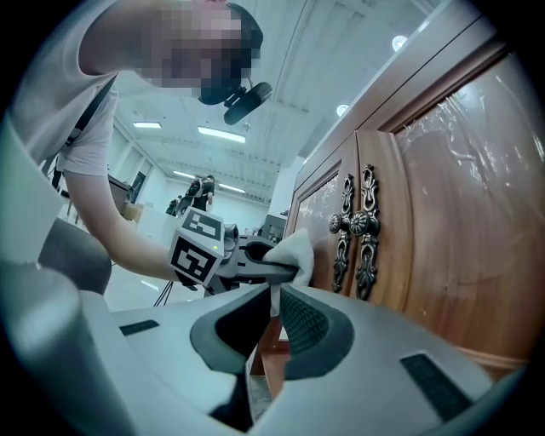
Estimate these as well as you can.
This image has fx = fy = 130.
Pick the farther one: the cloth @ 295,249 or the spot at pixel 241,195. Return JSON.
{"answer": "spot at pixel 241,195"}
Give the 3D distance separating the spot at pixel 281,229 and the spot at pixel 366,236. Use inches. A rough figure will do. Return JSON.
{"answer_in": 46}
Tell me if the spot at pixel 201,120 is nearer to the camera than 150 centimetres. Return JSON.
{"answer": false}
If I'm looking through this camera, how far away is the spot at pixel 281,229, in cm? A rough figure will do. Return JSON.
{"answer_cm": 126}
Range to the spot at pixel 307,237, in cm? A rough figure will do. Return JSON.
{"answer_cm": 19}
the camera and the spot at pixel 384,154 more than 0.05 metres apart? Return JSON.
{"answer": true}
